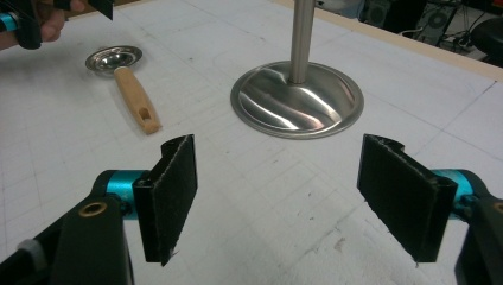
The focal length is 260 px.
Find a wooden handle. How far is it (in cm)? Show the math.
Pixel: (135, 96)
Edge pixels: (127, 104), (146, 95)
Size in pixels = sqrt((146 - 127)^2 + (104 - 95)^2) = 21 px
Physical size: about 2.2 cm
Distance from the camera = focal length * physical size / size in pixels = 260 * 2.2 / 21 = 27.2 cm
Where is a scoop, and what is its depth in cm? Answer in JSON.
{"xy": [110, 62], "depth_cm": 35.7}
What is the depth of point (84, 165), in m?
0.230
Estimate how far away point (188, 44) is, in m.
0.402
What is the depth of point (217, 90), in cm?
30.6
